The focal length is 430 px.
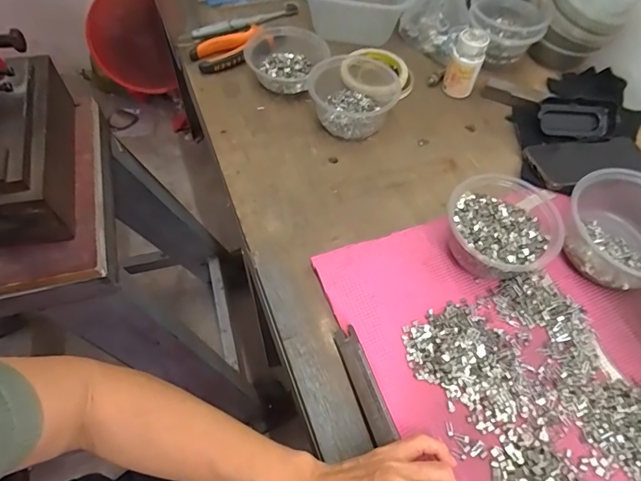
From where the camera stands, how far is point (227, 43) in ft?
2.091

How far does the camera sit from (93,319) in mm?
583

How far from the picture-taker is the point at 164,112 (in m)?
1.558

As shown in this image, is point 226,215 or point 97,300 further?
point 226,215

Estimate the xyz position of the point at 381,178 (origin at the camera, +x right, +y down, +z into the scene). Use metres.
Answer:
(0.077, -0.077, 0.538)

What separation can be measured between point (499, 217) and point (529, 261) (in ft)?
0.189

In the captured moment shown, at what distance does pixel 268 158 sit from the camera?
1.812 feet

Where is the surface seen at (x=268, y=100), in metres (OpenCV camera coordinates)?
(-0.071, -0.192, 0.602)

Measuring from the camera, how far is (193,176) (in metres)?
1.410

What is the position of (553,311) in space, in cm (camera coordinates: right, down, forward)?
(24.1, 7.4, 43.2)

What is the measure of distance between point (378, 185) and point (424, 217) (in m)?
0.069

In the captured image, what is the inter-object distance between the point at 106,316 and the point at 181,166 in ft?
3.162

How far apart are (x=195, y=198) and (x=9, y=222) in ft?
3.346

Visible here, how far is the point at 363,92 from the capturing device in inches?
23.62

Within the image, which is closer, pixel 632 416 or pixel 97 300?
pixel 632 416

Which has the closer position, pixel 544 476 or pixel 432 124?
pixel 544 476

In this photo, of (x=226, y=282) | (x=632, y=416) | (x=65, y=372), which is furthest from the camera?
(x=226, y=282)

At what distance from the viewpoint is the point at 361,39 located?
66.6 centimetres

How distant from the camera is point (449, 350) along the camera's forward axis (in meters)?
0.401

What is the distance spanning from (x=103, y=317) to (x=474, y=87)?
0.615m

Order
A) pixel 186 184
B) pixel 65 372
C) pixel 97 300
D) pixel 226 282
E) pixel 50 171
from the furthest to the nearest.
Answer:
pixel 186 184 > pixel 226 282 > pixel 97 300 > pixel 50 171 > pixel 65 372

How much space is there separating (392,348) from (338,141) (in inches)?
11.35

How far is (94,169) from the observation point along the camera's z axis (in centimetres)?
57.6
